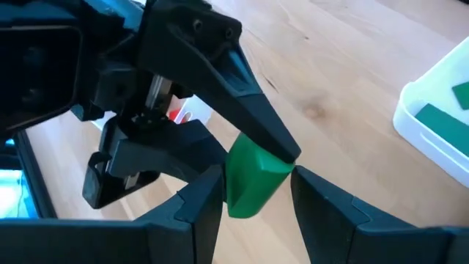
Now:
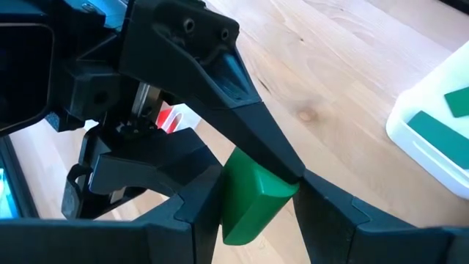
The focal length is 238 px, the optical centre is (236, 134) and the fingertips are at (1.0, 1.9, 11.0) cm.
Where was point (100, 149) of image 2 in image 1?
[118, 136]
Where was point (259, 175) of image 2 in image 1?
[259, 154]
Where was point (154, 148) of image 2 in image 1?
[166, 137]
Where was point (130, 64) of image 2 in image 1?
[147, 59]
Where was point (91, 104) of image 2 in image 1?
[111, 96]
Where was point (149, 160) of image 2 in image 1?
[162, 146]
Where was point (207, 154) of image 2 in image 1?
[213, 143]
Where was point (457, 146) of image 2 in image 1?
[467, 138]
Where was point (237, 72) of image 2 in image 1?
[240, 67]
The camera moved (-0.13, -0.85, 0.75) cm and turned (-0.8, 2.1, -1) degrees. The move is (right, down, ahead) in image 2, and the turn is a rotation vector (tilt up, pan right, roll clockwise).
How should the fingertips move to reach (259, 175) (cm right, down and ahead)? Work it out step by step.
Same point in image 1: (259, 154)
Lens distortion: small
With the camera's turn undone = (259, 154) rotated by (0.8, -2.1, 1) degrees = (250, 151)
Parallax in y = 151 − 175 = -24 px
Pixels from centre = 151 − 134 = 17 px
Depth = (focal length × move down − pixels from centre × move ahead) / parallax = (238 × (-0.85) − 17 × 0.75) / (-24) = (-202.3 − 12.75) / (-24) = -215.05 / (-24) = 9.0 cm
Right of the camera = (x − centre x) × depth / focal length = (259 − 236) × 9.0 / 238 = 0.9 cm
Down from the camera = (y − centre y) × depth / focal length = (175 − 134) × 9.0 / 238 = 1.6 cm
From the fingertips = (right, down, depth) − fingertips = (0.9, 1.6, 9.0) − (1.0, 1.9, 11.0) = (-0.1, -0.3, -2.0) cm
Between the fingers? maybe
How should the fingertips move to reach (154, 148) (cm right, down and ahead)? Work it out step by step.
Same point in image 1: (166, 137)
Lens distortion: small
With the camera's turn undone = (166, 137) rotated by (0.8, -2.1, 1) degrees = (156, 132)
Parallax in y = 132 − 148 = -16 px
Pixels from centre = 132 − 134 = -2 px
Depth = (focal length × move down − pixels from centre × move ahead) / parallax = (238 × (-0.85) − (-2) × 0.75) / (-16) = (-202.3 − (-1.5)) / (-16) = -200.8 / (-16) = 12.6 cm
Right of the camera = (x − centre x) × depth / focal length = (154 − 236) × 12.6 / 238 = -4.3 cm
Down from the camera = (y − centre y) × depth / focal length = (148 − 134) × 12.6 / 238 = 0.7 cm
From the fingertips = (right, down, depth) − fingertips = (-4.3, 0.7, 12.6) − (1.0, 1.9, 11.0) = (-5.3, -1.2, 1.6) cm
Between the fingers? no
